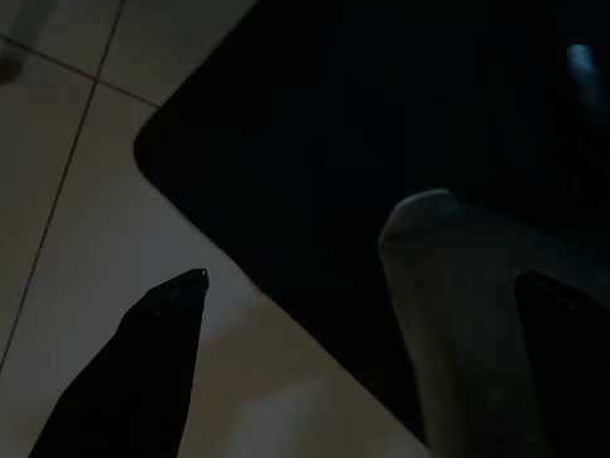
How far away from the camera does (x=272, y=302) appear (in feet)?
2.215

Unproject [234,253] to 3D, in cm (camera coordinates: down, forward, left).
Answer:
(3.2, 65.5, 8.9)

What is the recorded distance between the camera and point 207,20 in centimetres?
58.0

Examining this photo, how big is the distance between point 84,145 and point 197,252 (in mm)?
188

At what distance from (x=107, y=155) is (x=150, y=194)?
6.9 centimetres

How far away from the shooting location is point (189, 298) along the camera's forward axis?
0.332 ft

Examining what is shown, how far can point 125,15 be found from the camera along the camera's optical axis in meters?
0.581

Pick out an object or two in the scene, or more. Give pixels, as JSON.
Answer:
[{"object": "black mat", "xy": [425, 75]}]

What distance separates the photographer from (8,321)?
71.7 centimetres

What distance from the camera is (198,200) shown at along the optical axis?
25.13 inches

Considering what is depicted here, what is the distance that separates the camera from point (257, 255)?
650 mm

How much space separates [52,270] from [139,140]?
0.220m

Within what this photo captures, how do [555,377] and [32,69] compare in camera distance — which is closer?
[555,377]

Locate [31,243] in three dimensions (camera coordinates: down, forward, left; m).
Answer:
(0.019, 0.675, 0.356)

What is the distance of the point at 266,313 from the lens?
0.681m

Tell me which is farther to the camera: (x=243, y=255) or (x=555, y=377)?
(x=243, y=255)

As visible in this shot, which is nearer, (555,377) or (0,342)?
(555,377)

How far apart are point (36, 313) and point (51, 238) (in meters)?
0.117
